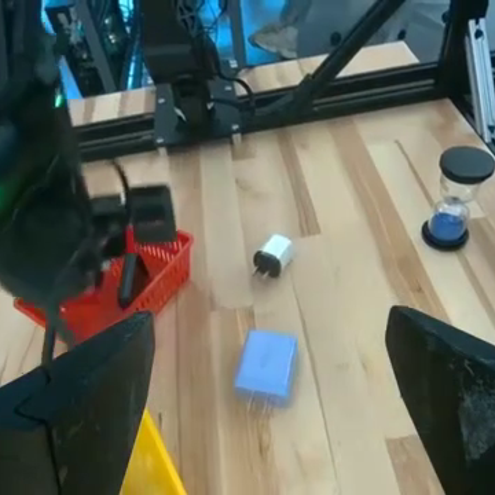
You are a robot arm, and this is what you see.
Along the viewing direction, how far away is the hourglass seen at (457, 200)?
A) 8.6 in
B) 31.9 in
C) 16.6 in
C)
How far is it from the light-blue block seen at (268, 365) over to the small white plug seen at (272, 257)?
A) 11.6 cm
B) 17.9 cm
A)
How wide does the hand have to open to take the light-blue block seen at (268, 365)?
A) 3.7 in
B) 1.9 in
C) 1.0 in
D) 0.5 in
B)
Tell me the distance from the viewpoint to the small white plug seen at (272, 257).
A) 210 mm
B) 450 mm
B)
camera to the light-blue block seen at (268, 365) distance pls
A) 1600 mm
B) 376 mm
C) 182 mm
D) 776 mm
B)
